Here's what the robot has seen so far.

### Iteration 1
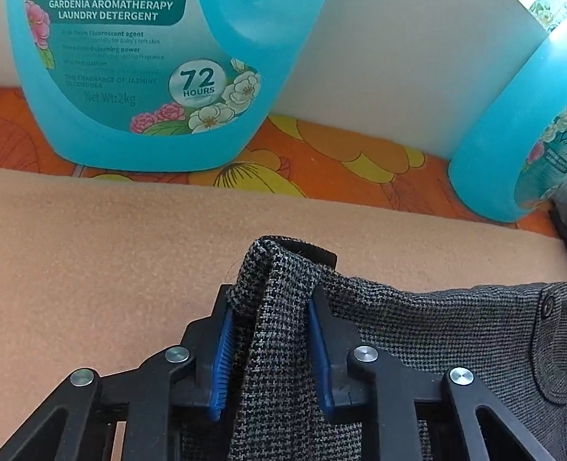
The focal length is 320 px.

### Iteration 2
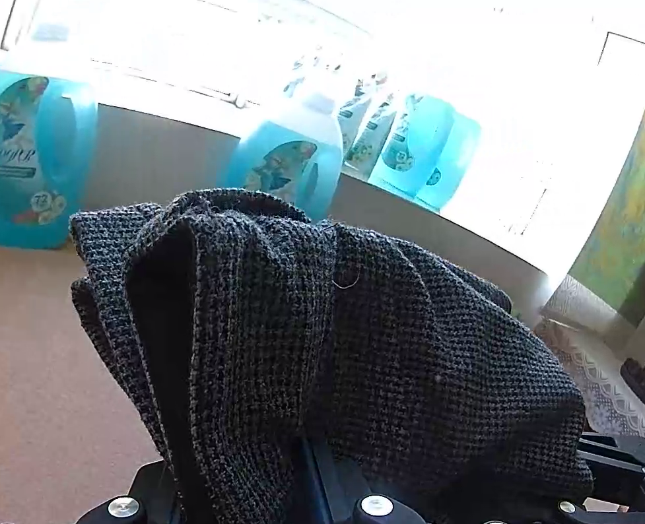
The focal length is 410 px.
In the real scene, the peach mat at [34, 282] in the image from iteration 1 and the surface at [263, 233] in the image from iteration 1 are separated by 12 centimetres, point to point.
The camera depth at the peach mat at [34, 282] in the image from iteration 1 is 11 centimetres.
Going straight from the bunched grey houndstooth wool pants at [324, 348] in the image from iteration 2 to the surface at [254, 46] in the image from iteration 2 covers 133 centimetres.
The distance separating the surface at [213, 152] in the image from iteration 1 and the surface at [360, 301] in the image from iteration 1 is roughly 11 centimetres.
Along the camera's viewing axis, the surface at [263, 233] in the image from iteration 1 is 17 centimetres out.
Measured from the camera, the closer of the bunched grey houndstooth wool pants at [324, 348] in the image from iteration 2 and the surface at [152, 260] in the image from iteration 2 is the surface at [152, 260] in the image from iteration 2.
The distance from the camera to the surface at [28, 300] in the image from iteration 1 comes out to 11 centimetres.
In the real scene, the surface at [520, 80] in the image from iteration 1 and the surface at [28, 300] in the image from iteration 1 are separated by 35 centimetres, point to point.
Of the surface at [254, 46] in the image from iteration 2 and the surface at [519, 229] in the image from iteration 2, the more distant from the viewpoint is the surface at [519, 229] in the image from iteration 2.
